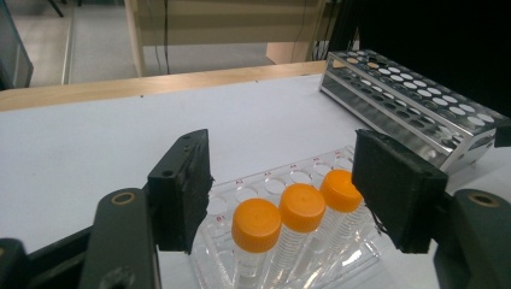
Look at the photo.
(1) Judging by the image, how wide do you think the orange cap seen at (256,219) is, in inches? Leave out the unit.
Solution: 0.8
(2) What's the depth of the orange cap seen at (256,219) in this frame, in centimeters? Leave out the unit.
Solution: 10.9
